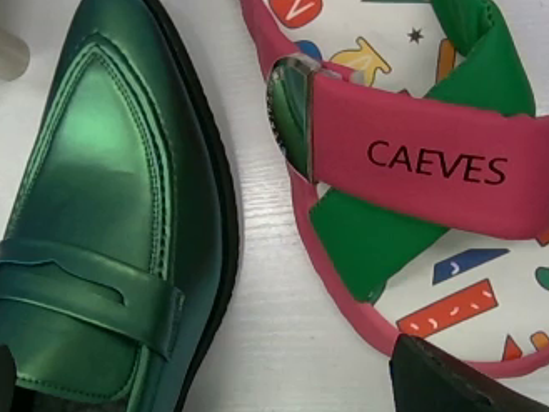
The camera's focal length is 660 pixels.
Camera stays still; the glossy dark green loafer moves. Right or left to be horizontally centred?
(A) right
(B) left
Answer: A
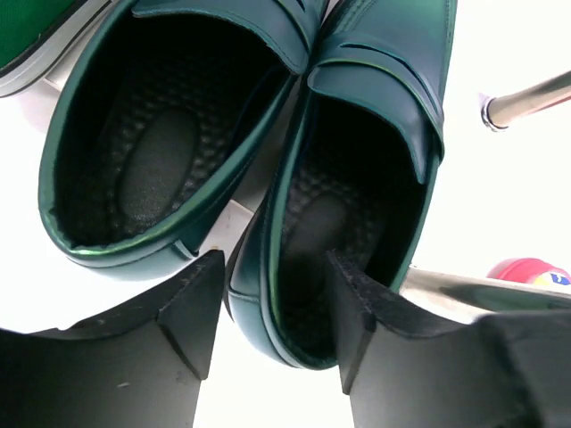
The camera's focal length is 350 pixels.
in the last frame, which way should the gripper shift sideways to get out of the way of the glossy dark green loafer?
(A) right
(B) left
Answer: B
